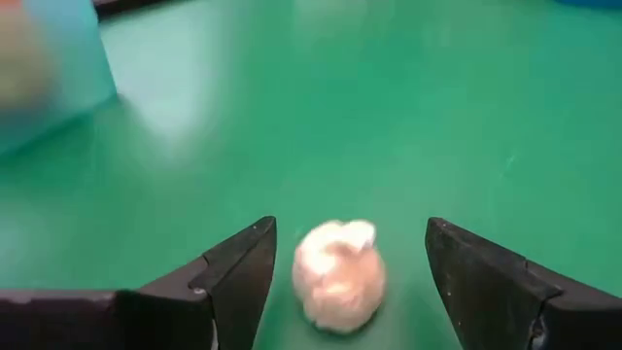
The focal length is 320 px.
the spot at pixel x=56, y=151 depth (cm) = 19
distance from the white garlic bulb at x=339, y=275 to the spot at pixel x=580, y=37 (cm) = 37
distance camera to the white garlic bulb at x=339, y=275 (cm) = 10
